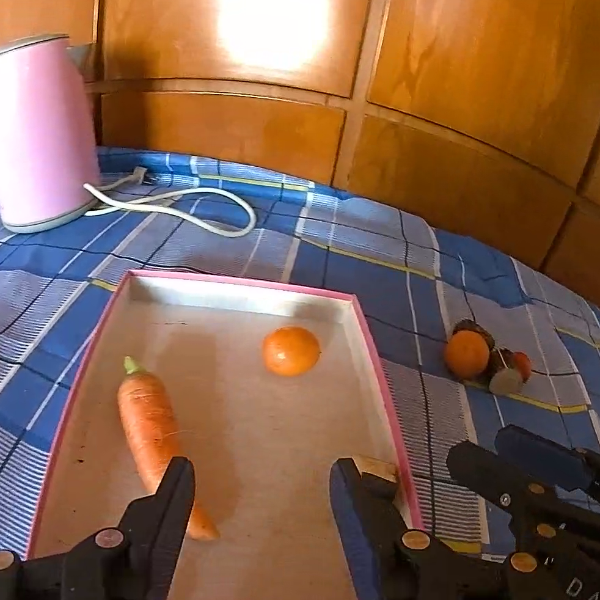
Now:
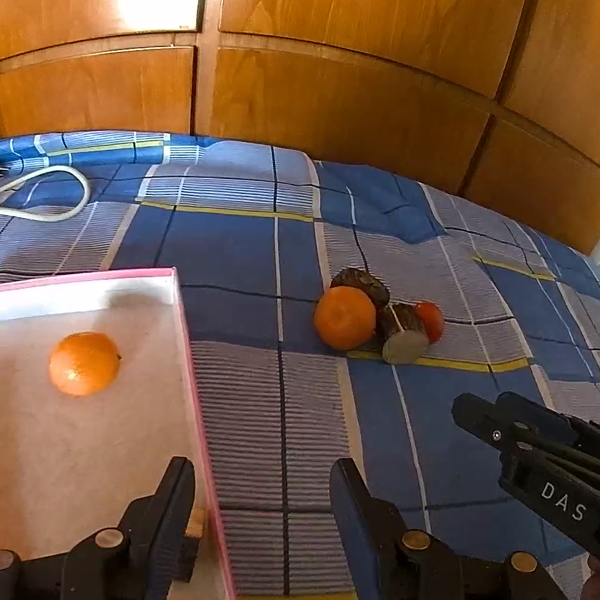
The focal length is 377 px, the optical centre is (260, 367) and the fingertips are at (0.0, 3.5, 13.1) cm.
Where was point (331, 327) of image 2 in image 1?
[458, 359]
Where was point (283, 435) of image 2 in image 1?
[428, 429]
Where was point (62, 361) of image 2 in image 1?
[277, 346]
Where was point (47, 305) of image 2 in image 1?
[243, 302]
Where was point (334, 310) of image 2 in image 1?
[462, 346]
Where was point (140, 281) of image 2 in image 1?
[327, 300]
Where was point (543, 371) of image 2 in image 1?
[598, 418]
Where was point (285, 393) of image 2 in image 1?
[428, 400]
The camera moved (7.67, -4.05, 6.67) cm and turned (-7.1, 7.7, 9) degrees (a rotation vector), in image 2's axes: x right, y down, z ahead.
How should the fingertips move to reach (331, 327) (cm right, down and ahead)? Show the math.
Match in image 1: (458, 359)
Lens distortion: too large to triangulate
Depth ≈ 23.1 cm
Right of the camera = (x - centre x) × depth / focal length = (331 - 260) × 23.1 / 377 = 4.4 cm
Down from the camera = (y - centre y) × depth / focal length = (327 - 367) × 23.1 / 377 = -2.5 cm
Offset = (right, down, depth) - fingertips = (4.4, -2.5, 23.1) - (0.0, 3.5, 13.1) = (4.4, -6.0, 10.0) cm
Between the fingers? no
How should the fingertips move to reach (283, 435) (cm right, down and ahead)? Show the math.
Match in image 1: (428, 429)
Lens distortion: too large to triangulate
Depth ≈ 19.9 cm
Right of the camera = (x - centre x) × depth / focal length = (283 - 260) × 19.9 / 377 = 1.2 cm
Down from the camera = (y - centre y) × depth / focal length = (435 - 367) × 19.9 / 377 = 3.6 cm
Offset = (right, down, depth) - fingertips = (1.2, 3.6, 19.9) - (0.0, 3.5, 13.1) = (1.2, 0.1, 6.8) cm
Between the fingers? no
